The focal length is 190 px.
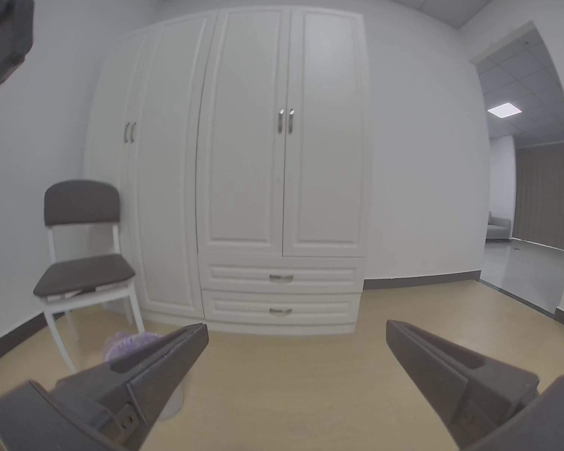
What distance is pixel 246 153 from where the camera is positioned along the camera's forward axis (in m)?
0.82

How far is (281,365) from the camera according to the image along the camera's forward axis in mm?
727

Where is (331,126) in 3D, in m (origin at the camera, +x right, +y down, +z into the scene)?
(0.214, -0.443, 0.793)

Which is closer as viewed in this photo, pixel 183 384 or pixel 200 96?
pixel 183 384

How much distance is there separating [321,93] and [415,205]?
1170mm

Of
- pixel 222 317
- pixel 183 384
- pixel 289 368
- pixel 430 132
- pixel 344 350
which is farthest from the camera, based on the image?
pixel 430 132

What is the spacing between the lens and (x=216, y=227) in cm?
86.1

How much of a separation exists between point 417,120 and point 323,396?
75.57 inches

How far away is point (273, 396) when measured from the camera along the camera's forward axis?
22.23 inches

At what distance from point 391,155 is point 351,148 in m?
0.78

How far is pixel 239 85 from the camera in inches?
30.48

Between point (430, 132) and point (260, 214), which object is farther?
point (430, 132)

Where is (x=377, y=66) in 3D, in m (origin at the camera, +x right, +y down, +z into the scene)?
(0.765, -1.318, 1.219)

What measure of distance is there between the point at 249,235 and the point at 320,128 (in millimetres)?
569

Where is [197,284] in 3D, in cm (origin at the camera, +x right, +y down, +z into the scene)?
(-41.9, 29.1, 90.0)

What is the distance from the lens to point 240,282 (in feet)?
2.92

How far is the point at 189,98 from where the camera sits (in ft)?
2.57

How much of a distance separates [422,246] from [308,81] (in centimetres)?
151.7

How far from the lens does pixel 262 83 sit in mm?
773

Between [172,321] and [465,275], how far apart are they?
2531mm

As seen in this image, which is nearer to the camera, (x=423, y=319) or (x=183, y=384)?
(x=183, y=384)

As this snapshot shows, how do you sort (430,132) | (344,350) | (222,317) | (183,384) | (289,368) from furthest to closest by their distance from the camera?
(430,132) > (222,317) > (344,350) > (289,368) > (183,384)

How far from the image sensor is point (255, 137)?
2.648 ft
